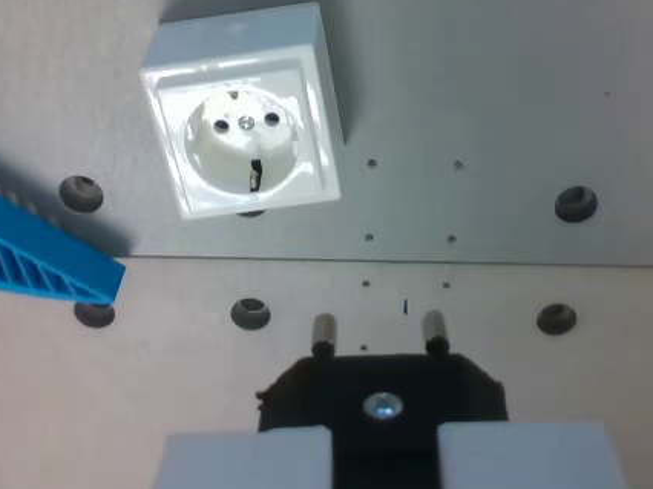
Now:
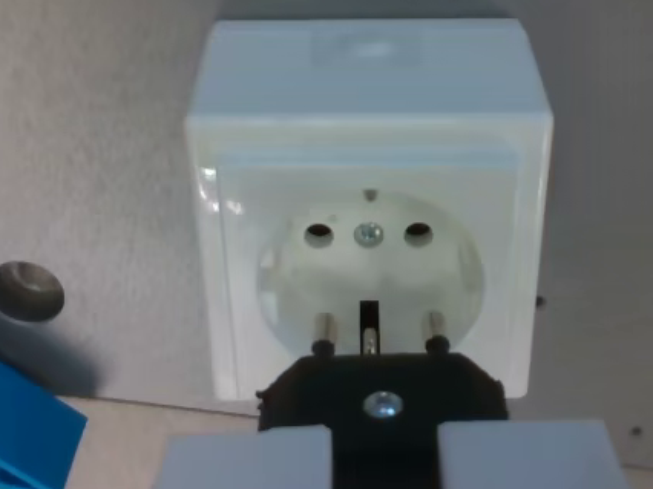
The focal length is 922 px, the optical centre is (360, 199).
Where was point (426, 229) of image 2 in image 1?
[275, 116]
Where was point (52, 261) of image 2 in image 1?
[93, 173]
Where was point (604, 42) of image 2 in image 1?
[366, 7]
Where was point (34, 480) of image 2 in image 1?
[98, 293]
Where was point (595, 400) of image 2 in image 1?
[421, 220]
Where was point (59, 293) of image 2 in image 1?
[99, 194]
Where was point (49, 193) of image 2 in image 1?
[85, 133]
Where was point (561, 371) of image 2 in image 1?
[396, 204]
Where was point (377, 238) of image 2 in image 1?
[252, 124]
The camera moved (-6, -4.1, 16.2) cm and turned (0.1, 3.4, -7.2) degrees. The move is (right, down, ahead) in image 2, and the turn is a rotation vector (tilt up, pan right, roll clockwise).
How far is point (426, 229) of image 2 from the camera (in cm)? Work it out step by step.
Same point in image 1: (275, 116)
Lens distortion: small
Corrected for the turn = (275, 116) rotated by (-0.1, -3.4, 7.2) degrees = (231, 104)
Parallax in x = 231 − 426 = -195 px
Pixels from centre = 231 − 360 = -129 px
Depth = (focal length × move right − pixels from centre × move ahead) / parallax = (922 × (-6) − (-129) × 16.2) / (-195) = (-5532 − (-2089.8)) / (-195) = -3442.2 / (-195) = 17.7 cm
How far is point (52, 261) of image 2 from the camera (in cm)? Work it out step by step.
Same point in image 1: (93, 173)
Lens distortion: small
Corrected for the turn = (93, 173) rotated by (-0.1, -3.4, 7.2) degrees = (38, 137)
Parallax in y = 137 − 261 = -124 px
Pixels from centre = 137 − 199 = -62 px
Depth = (focal length × move down − pixels from centre × move ahead) / parallax = (922 × (-4.1) − (-62) × 16.2) / (-124) = (-3780.2 − (-1004.4)) / (-124) = -2775.8 / (-124) = 22.4 cm
